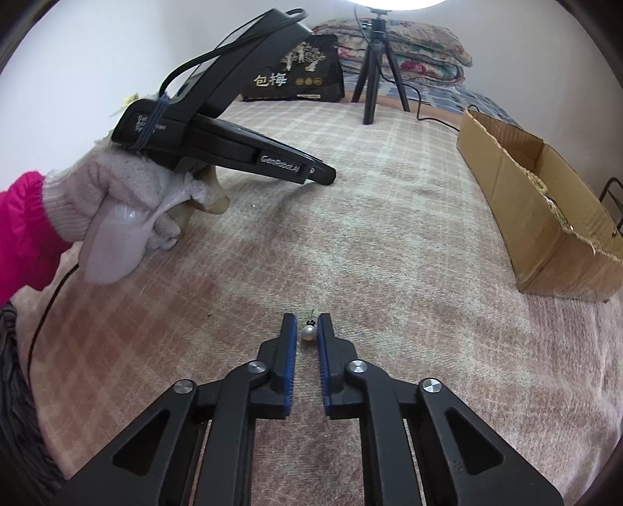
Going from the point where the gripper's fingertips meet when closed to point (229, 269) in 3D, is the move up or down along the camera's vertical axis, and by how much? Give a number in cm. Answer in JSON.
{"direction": "up", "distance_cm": 2.9}

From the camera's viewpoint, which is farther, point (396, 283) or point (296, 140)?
point (296, 140)

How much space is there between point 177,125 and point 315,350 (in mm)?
133

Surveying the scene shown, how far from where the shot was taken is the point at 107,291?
5.73 inches

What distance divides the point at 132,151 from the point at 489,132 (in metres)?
0.399

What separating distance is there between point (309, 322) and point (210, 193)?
0.101 metres

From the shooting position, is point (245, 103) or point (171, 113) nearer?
point (171, 113)

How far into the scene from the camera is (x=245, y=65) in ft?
0.300

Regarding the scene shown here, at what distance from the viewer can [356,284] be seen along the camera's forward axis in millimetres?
139

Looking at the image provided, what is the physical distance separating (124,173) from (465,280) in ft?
0.703

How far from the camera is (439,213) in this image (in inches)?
6.90

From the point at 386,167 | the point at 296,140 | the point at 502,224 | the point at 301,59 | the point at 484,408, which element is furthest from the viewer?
the point at 301,59

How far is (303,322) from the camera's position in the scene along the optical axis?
12.6 centimetres

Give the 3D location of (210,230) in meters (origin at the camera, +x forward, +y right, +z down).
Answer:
(0.176, -0.075, -0.022)

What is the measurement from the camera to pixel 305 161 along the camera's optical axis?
143 millimetres

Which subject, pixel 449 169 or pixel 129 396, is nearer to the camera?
pixel 129 396

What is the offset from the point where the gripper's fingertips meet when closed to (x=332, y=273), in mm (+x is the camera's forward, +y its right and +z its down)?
(16, 14, -28)

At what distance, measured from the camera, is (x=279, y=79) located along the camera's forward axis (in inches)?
15.22

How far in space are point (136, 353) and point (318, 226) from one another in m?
0.153

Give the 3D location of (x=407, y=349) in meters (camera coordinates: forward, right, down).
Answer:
(0.111, 0.053, 0.047)

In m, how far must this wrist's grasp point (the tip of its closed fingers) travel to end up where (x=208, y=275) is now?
0.073

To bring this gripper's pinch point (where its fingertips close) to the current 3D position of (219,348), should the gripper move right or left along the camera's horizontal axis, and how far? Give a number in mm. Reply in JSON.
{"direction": "left", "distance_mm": 49}

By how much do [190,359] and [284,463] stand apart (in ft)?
0.245

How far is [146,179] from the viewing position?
0.108m

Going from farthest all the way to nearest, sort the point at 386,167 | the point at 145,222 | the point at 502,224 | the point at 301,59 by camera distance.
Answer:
1. the point at 301,59
2. the point at 386,167
3. the point at 502,224
4. the point at 145,222

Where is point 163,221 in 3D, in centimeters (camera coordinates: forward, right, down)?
(13.5, -9.3, -2.4)

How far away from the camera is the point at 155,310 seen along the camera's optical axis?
0.441 ft
